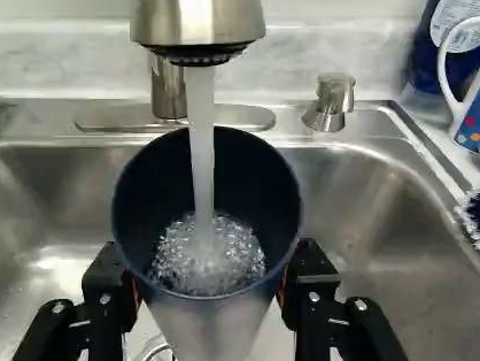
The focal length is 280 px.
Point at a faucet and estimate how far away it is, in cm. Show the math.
Pixel: (335, 87)
Edge pixels: (317, 97), (351, 111)
Span in pixels = sqrt((351 - 317)^2 + (111 - 97)^2) = 37 px
Real span ≈ 4.3 cm
Depth = focal length * real span / span in pixels = 280 * 4.3 / 37 = 32.5 cm
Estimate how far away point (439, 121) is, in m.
0.361
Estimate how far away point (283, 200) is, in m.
0.125
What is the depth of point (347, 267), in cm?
38.2
